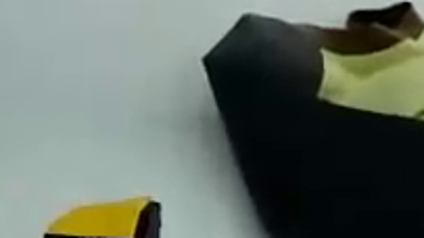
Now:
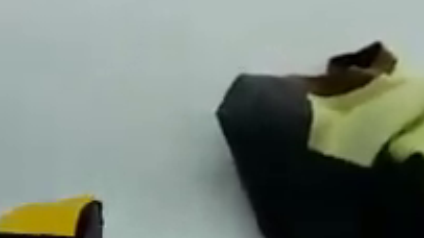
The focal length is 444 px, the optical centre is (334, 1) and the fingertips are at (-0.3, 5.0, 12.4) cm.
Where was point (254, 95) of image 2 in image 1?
[257, 40]
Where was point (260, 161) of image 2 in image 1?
[253, 117]
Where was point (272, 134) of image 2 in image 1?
[273, 88]
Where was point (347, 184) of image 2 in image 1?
[359, 156]
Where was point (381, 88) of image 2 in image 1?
[404, 55]
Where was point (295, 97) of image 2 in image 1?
[306, 49]
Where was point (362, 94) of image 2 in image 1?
[382, 59]
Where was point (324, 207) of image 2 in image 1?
[325, 184]
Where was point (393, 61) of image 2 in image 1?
[421, 26]
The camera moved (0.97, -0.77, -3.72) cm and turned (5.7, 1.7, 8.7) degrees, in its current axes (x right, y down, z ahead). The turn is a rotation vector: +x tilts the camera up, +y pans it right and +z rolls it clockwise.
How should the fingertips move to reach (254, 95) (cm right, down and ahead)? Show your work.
Same point in image 1: (257, 40)
Lens distortion: small
Without the rotation = (257, 40) rotated by (-5.7, -1.7, -8.7) degrees = (252, 98)
Parallax in y = 98 − 95 = 3 px, too small to triangulate
Depth by eye ≈ 28.0 cm
Right of the camera ≈ -5.2 cm
Down from the camera ≈ 6.1 cm
Offset = (right, down, depth) − fingertips = (-5.2, 6.1, 28.0) − (-0.3, 5.0, 12.4) = (-4.9, 1.1, 15.6) cm
Would closing now pinch that exact spot? no
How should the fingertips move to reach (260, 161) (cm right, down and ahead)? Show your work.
Same point in image 1: (253, 117)
Lens distortion: too large to triangulate
Depth by eye ≈ 24.1 cm
Right of the camera ≈ -4.3 cm
Down from the camera ≈ 9.2 cm
Offset = (right, down, depth) − fingertips = (-4.3, 9.2, 24.1) − (-0.3, 5.0, 12.4) = (-4.0, 4.2, 11.7) cm
Would closing now pinch that exact spot? no
